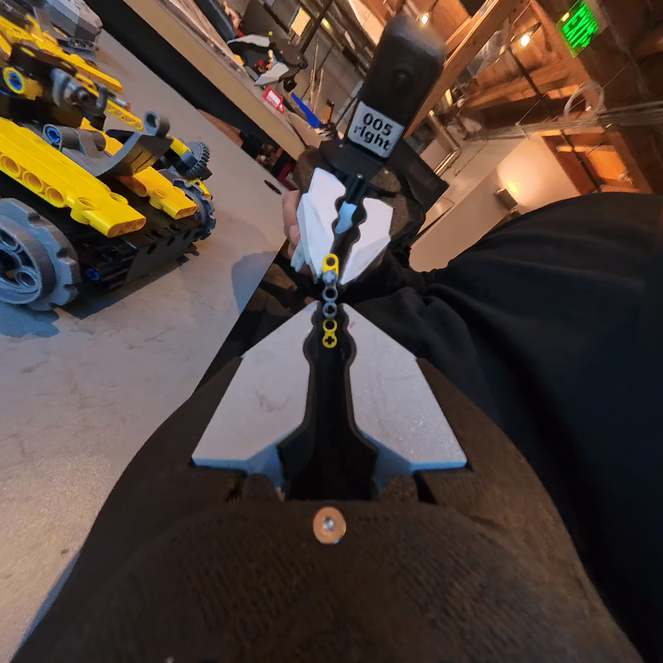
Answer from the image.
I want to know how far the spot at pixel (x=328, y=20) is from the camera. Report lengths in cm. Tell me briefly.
About 488.2 centimetres.
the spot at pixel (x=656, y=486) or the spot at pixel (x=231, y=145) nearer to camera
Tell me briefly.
the spot at pixel (x=656, y=486)
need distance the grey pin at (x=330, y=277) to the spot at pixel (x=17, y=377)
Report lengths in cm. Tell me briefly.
It comes to 12.2 centimetres.
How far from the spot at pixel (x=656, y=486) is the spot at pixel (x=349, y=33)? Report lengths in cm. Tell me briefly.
716.4 centimetres
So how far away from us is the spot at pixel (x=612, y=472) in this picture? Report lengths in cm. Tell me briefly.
Roughly 12.9 centimetres.
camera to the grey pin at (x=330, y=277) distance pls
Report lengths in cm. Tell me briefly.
The grey pin at (x=330, y=277) sits about 14.0 centimetres away.
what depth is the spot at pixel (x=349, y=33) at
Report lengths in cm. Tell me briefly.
Close to 490.7 centimetres.
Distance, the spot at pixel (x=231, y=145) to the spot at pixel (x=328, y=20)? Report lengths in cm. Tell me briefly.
It's about 675.7 centimetres.
